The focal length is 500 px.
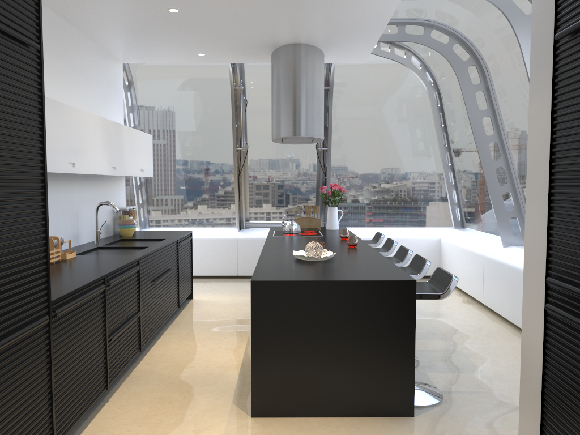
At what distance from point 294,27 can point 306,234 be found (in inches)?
88.3

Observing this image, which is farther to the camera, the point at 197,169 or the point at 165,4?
the point at 197,169

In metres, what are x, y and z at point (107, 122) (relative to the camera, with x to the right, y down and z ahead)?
(-1.68, -0.88, 4.62)

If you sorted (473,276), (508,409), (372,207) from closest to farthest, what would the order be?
1. (508,409)
2. (473,276)
3. (372,207)

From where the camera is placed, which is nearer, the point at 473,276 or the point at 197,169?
the point at 473,276

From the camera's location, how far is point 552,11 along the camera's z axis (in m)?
2.29

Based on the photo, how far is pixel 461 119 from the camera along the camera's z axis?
677 cm

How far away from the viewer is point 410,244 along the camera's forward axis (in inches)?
298

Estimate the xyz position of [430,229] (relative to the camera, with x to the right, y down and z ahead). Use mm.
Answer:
(2204, 182, 7867)

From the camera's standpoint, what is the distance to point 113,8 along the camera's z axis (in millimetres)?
4188

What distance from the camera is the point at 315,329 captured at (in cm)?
306

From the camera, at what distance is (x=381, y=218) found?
26.3 feet

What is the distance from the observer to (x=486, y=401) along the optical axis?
10.9 ft

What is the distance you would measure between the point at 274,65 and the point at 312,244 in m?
2.48

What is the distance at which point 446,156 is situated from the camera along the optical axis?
7.65m

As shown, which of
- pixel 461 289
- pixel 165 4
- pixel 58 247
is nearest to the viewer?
pixel 58 247

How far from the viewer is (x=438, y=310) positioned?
572cm

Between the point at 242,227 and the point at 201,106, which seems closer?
the point at 201,106

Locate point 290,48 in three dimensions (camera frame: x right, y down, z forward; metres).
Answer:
(0.01, -1.77, 5.25)

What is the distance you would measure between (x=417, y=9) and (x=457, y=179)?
125 inches

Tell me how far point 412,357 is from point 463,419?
0.49m

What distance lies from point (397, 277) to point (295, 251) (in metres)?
1.10

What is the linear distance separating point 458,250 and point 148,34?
4628mm
